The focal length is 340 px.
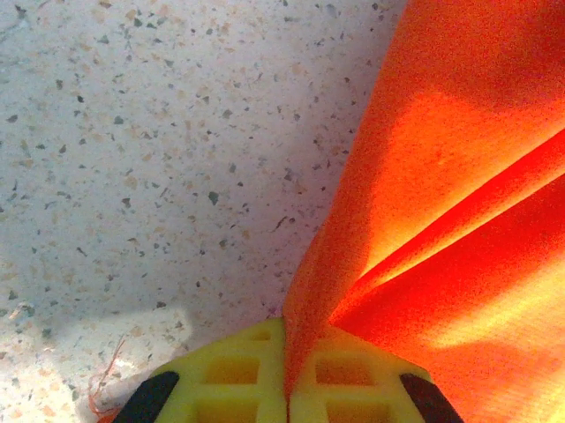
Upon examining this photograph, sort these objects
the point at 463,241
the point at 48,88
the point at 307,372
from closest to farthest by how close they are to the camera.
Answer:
the point at 307,372 < the point at 48,88 < the point at 463,241

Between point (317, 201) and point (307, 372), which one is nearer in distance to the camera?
point (307, 372)

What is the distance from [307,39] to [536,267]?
0.120 metres

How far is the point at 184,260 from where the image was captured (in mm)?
115

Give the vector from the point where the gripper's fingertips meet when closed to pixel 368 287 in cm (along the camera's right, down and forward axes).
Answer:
(2.8, -0.8, 2.4)

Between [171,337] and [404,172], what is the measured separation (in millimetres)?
95

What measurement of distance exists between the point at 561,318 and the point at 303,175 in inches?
4.67

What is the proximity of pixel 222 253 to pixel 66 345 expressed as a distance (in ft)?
0.186

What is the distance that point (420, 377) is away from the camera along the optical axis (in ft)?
0.202

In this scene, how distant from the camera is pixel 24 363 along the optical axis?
10.6 centimetres

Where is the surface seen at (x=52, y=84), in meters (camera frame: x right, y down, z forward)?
(-0.071, -0.039, 0.105)

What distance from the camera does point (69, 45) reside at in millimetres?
106

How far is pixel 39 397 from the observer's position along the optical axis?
0.107 metres

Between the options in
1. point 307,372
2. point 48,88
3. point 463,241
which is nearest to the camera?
point 307,372

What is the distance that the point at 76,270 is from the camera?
108mm

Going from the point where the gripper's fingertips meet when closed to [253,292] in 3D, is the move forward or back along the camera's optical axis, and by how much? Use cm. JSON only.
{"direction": "forward", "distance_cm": 2.7}

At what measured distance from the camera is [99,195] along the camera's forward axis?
109 millimetres

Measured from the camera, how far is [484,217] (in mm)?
123

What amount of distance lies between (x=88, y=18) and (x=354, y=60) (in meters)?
0.089

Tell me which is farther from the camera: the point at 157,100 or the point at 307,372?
the point at 157,100

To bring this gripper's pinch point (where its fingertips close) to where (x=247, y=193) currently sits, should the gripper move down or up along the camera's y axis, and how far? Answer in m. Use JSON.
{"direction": "up", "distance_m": 0.040}

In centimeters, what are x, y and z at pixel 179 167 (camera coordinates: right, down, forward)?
(-3.4, -1.4, 11.3)

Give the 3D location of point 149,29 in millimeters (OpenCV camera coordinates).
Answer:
(-43, -59, 110)

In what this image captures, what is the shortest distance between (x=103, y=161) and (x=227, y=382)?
0.078 metres

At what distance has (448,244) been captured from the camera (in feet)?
0.401

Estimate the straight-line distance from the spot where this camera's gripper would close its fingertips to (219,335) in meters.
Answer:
0.035
